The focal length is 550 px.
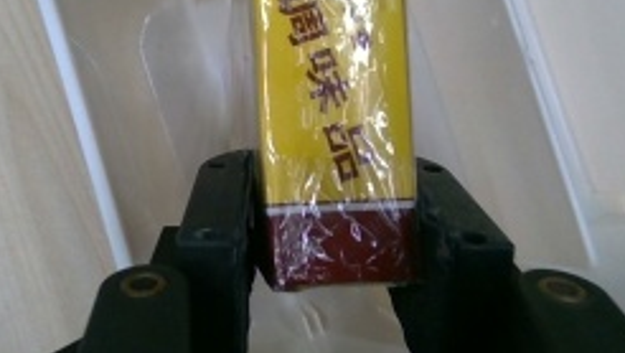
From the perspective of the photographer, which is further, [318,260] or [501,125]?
[501,125]

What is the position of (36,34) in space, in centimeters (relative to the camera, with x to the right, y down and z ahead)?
(-9.8, -5.1, 18.5)

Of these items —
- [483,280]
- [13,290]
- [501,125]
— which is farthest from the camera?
[501,125]

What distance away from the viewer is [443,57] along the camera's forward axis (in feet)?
0.695

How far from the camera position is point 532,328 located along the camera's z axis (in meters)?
0.067

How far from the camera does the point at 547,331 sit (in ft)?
0.213

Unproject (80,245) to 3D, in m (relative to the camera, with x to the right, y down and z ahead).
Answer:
(-0.082, 0.024, 0.188)

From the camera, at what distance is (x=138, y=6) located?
0.188m

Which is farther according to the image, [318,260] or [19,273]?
[19,273]

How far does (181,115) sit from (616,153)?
161 millimetres

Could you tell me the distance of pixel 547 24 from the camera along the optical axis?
0.221m

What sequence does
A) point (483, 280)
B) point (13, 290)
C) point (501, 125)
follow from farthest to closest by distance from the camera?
point (501, 125), point (13, 290), point (483, 280)

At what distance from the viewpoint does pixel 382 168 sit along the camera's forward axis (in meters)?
0.084

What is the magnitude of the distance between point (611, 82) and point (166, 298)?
19.2cm

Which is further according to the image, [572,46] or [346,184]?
[572,46]

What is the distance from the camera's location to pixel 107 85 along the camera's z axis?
19.1 centimetres

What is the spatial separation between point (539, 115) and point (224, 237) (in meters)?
0.148

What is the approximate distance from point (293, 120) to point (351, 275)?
2.5cm

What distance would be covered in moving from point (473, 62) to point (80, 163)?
14.7 cm

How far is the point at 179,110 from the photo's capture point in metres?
0.194

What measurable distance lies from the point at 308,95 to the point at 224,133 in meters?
0.120

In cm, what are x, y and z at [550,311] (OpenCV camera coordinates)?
(2.8, 1.6, 6.8)

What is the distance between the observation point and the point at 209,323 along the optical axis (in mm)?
76
